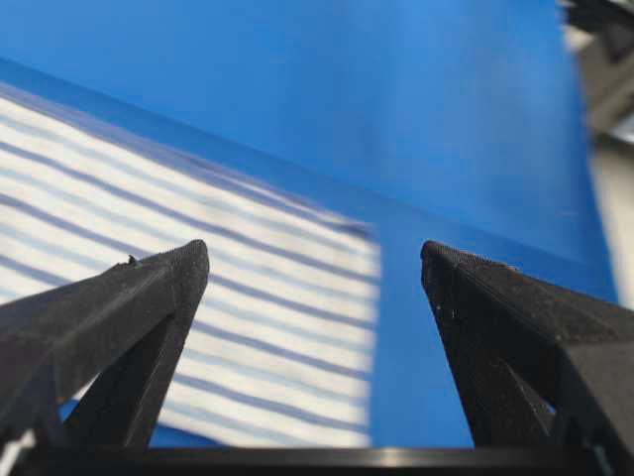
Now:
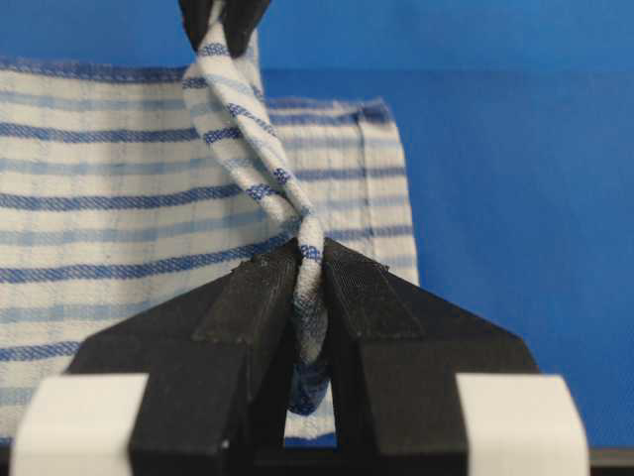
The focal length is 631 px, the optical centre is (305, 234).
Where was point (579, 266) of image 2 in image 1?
hidden
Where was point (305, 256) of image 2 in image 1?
moved
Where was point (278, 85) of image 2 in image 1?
[288, 185]
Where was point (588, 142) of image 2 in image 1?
hidden
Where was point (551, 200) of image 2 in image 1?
hidden
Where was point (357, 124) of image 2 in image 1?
[339, 232]
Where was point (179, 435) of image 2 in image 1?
on the gripper
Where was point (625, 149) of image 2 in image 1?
hidden
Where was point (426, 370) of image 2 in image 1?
on the gripper
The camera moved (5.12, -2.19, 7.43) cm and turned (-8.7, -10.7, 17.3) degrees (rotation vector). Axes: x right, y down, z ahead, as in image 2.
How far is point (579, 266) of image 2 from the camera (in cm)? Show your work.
In image 1: hidden, so can't triangulate
Estimated depth ≈ 25.3 cm
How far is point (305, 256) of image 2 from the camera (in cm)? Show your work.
In image 1: it moved, so can't triangulate
Estimated depth ≈ 13.2 cm
